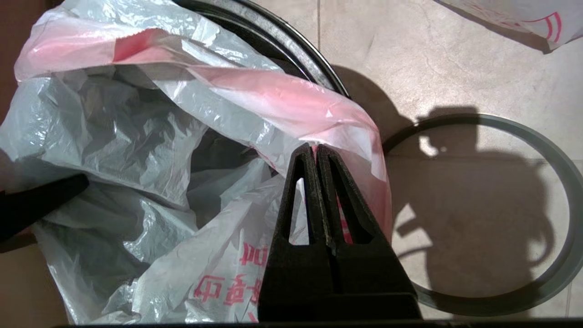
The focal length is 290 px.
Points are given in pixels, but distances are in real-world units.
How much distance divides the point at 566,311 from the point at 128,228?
0.492 meters

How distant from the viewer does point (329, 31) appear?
405 mm

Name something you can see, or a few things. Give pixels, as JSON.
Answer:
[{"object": "bin", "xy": [291, 50]}, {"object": "grey hoop", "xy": [553, 255]}]

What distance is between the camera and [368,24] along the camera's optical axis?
38.3cm

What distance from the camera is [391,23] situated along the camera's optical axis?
371mm

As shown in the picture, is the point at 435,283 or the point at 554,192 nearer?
the point at 554,192

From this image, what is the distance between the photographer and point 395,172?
40.0cm

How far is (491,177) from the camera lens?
0.351 metres

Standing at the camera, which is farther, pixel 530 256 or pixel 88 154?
pixel 530 256

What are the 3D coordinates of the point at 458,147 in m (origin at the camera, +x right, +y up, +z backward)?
(0.208, 0.022, -0.362)

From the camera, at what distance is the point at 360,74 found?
0.398m

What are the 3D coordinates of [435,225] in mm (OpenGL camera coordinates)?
(191, -80, -386)

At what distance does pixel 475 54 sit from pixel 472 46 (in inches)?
0.42

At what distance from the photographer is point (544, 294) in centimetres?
34.4

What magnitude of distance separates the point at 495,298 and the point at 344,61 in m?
0.366

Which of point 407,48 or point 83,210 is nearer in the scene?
point 83,210

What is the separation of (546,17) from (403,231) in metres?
0.278

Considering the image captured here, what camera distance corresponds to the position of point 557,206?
327 mm
